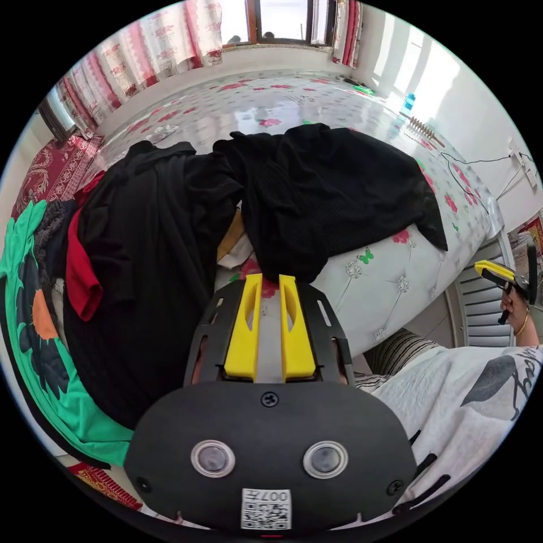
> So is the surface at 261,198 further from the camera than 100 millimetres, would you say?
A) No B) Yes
B
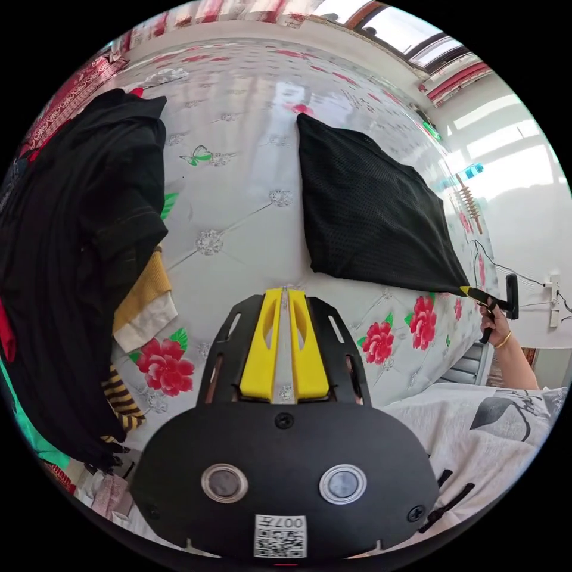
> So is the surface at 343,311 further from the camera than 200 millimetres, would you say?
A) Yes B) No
A
